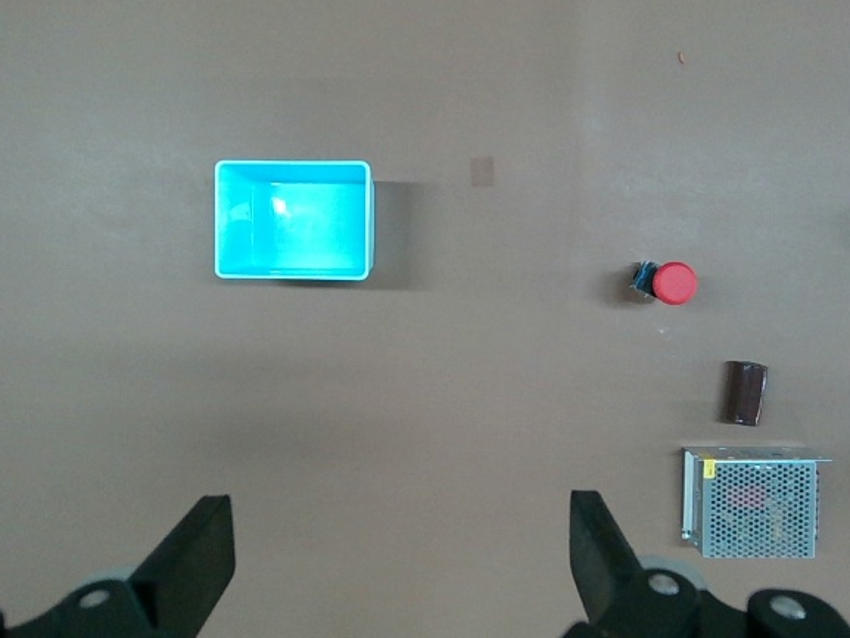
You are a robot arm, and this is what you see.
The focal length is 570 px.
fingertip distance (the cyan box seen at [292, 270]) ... 43.6cm
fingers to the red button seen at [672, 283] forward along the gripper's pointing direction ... 34.8cm
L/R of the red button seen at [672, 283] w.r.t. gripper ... right
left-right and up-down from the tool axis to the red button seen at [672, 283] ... right by 21.6cm, then up by 3.8cm
